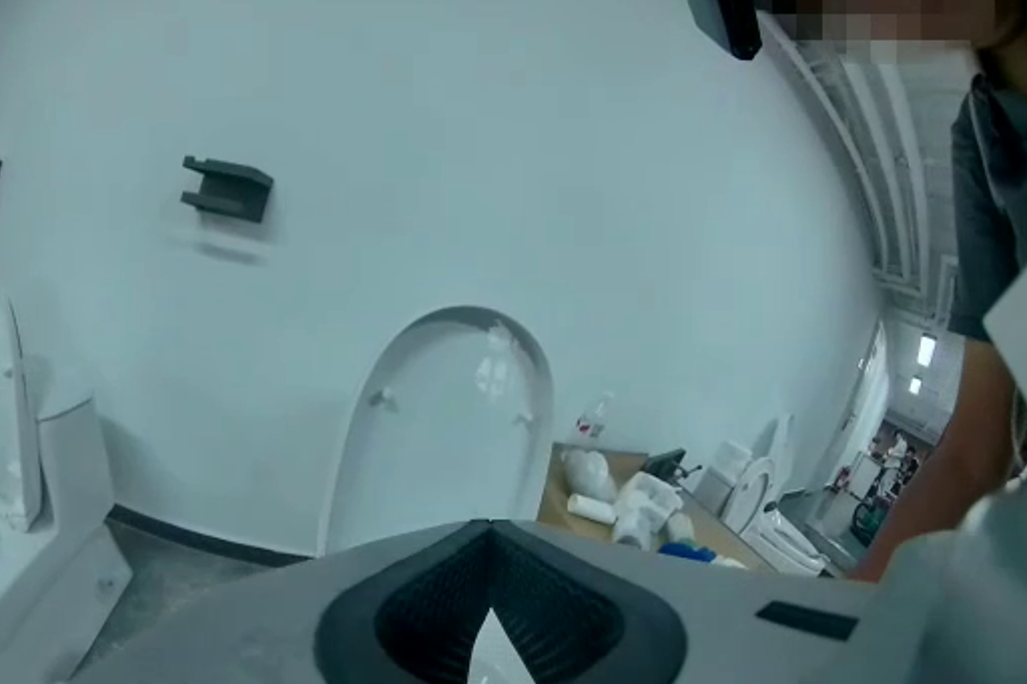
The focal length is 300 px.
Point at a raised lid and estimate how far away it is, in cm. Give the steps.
Position in the image: (438, 434)
Opposite edges: (345, 437), (552, 402)
Span in the image = sqrt((552 - 345)**2 + (437 - 402)**2) = 210 px
Physical span ~ 35.5 cm
Distance from the camera = focal length * physical span / span in the image = 300 * 35.5 / 210 = 50.7 cm
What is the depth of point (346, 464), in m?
0.431
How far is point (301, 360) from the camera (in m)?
0.622
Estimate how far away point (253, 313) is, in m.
0.564
